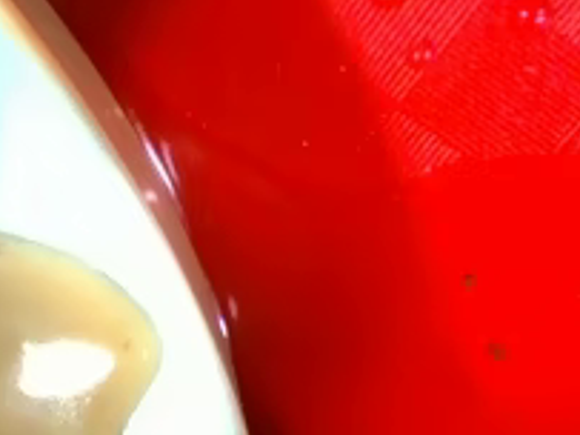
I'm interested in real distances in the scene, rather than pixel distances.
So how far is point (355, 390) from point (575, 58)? My estimate is 3.9 centimeters.
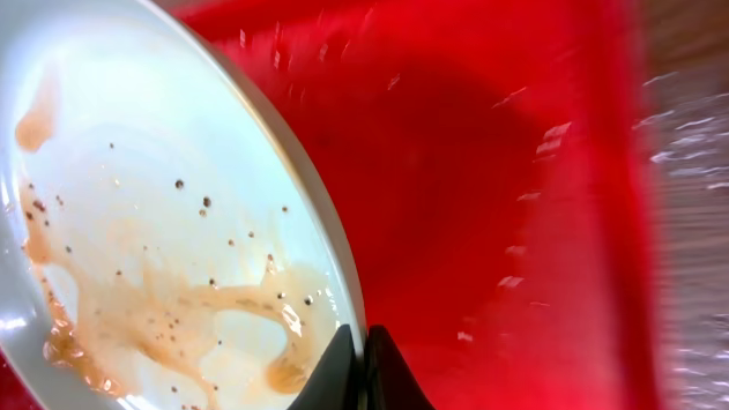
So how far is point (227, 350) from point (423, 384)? My estimate is 11.6 centimeters.
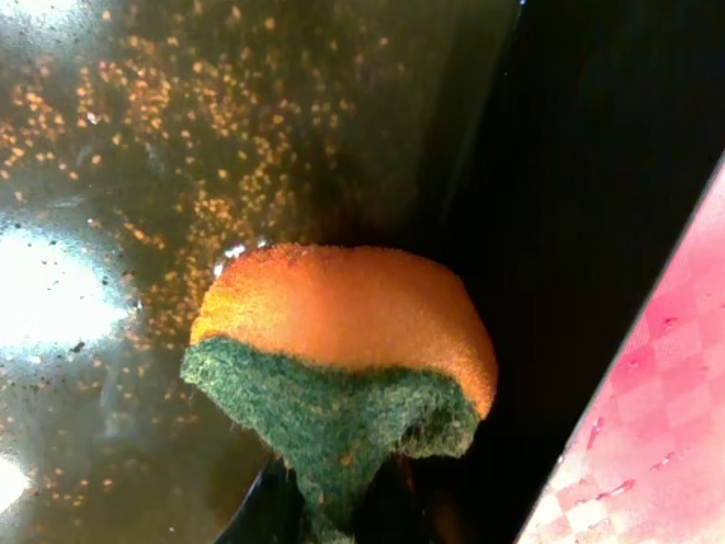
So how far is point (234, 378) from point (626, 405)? My estimate is 10.9 centimeters.
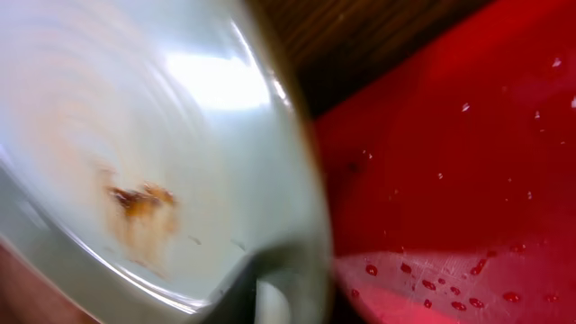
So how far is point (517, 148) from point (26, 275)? My estimate is 50.8 centimeters.
